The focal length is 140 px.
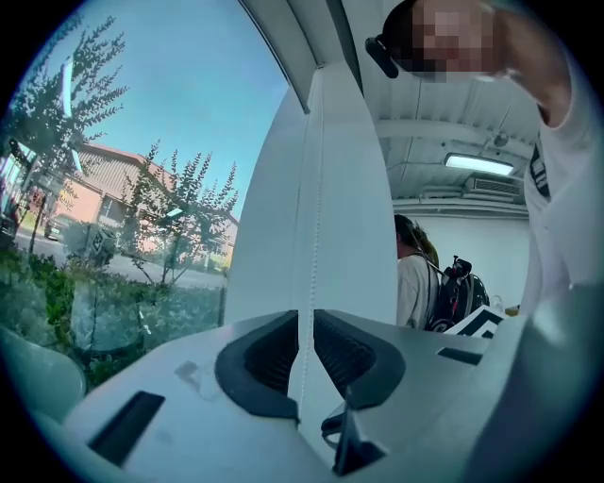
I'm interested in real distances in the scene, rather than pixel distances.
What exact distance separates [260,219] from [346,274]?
0.238 metres

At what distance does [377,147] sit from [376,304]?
326 mm

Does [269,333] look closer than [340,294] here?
Yes

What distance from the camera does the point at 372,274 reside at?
216 millimetres

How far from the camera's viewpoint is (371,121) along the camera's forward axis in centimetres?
29.4

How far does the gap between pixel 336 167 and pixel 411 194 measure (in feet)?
9.637

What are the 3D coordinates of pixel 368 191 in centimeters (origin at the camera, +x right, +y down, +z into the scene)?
(12.2, -9.8, 25.1)

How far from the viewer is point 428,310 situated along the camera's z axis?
41.4 centimetres

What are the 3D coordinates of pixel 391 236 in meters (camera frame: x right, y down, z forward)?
(0.145, -0.009, 0.218)

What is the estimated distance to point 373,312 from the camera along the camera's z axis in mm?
200

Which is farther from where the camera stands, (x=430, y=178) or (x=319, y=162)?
(x=430, y=178)

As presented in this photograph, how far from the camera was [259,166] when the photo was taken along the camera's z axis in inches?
15.81

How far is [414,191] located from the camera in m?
2.206

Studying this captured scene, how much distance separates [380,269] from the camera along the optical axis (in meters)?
0.213

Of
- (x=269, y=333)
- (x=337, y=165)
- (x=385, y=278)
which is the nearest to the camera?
(x=269, y=333)

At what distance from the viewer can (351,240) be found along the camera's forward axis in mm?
243

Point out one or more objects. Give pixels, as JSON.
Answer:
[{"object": "ceiling light", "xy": [481, 163]}]

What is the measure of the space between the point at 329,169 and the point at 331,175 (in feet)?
0.067
